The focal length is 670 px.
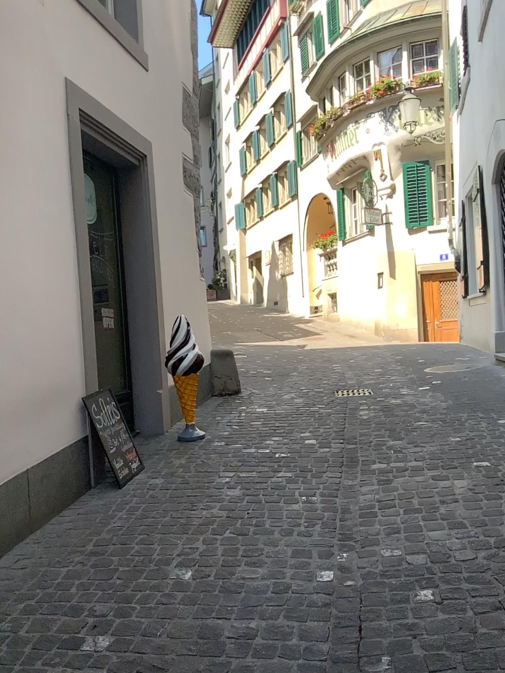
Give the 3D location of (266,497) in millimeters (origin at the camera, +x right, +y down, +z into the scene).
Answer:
(80, 895, 3698)

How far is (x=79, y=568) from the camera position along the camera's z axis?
9.74 ft

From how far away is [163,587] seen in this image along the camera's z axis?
2.73 metres

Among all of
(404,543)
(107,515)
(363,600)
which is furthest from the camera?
(107,515)

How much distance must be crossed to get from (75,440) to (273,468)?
1219 mm

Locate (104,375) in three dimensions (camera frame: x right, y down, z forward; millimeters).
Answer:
(-1008, 264, 4562)

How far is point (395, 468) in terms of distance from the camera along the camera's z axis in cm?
400

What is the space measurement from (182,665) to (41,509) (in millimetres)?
1623

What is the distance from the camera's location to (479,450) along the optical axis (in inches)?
165

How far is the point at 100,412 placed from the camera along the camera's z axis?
4227 mm

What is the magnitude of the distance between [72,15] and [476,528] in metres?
3.84

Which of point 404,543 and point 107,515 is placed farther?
point 107,515

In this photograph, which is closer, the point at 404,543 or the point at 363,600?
the point at 363,600

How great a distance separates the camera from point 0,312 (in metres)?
3.34

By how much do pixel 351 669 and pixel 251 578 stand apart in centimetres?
71

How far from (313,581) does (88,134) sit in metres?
3.34

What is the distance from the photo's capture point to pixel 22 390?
3.49 metres

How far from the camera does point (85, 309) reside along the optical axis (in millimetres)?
4216

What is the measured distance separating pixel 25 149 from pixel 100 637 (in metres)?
2.51

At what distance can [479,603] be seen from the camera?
7.82 ft

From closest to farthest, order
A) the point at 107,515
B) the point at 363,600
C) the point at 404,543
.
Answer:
the point at 363,600 < the point at 404,543 < the point at 107,515

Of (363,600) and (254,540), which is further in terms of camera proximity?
(254,540)

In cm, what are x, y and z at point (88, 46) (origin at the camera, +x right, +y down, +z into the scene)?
(-110, -194, 456)
